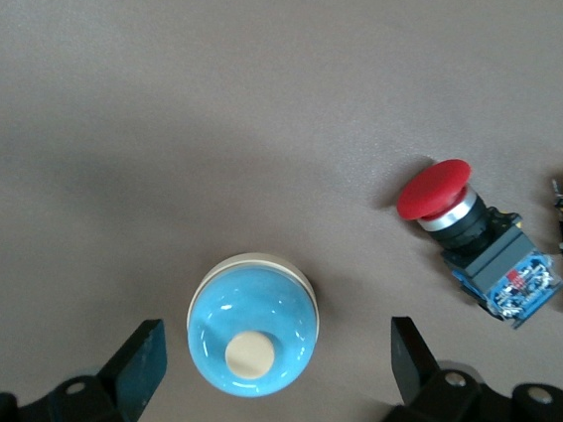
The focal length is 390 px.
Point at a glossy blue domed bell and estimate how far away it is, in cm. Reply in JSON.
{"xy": [253, 338], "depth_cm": 15.6}
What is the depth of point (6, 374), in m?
0.191
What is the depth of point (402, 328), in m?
0.137
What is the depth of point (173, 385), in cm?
19.7
